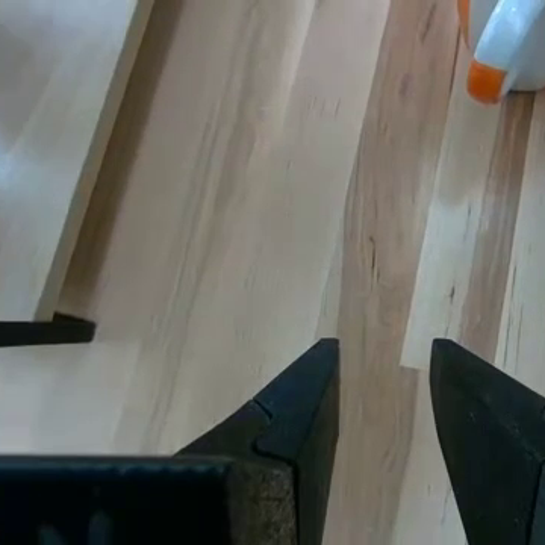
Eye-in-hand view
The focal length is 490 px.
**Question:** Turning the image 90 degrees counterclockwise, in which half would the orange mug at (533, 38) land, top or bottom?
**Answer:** top

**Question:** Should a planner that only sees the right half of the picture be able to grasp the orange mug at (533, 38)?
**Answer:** yes

